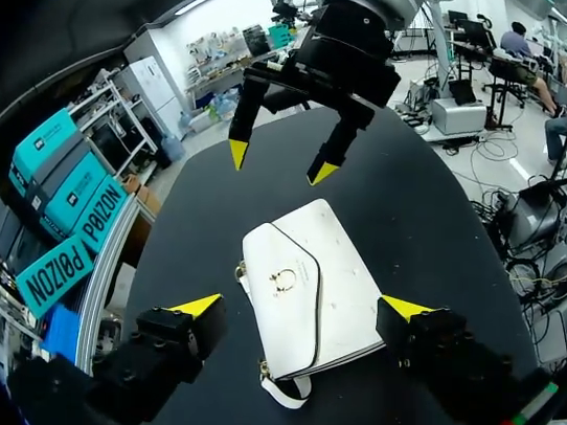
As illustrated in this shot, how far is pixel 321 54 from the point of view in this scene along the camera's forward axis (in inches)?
4.37

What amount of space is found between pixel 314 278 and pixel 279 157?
35.2 centimetres

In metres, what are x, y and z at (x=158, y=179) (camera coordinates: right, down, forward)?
(-2.011, -0.543, 3.127)

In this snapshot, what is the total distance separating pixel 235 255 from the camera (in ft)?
1.164

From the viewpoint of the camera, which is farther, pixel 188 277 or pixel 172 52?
pixel 172 52

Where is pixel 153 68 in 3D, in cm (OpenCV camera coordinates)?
(-264.3, -286.5, 313.4)

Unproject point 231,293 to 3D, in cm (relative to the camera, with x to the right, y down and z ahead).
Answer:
(-7.9, 12.0, 30.9)

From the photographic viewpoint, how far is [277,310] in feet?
0.690

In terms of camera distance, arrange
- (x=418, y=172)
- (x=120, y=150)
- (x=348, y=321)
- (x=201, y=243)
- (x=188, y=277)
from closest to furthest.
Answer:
(x=348, y=321), (x=418, y=172), (x=188, y=277), (x=201, y=243), (x=120, y=150)

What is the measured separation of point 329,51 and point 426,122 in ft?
6.365

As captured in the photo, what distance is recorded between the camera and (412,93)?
5.487 feet

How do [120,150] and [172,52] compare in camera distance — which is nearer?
[120,150]

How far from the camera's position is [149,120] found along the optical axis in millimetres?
3134

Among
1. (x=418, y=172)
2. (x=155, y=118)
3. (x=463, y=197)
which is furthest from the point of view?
(x=155, y=118)

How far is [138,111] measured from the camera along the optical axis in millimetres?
2977

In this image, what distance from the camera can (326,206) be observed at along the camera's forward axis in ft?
0.915

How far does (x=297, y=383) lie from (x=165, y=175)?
354.0 centimetres

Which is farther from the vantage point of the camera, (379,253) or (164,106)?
(164,106)

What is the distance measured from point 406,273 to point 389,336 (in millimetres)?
180

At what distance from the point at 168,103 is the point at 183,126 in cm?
60.3

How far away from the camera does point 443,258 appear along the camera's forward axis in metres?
0.224

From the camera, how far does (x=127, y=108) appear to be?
8.515 ft

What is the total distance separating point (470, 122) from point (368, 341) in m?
1.922
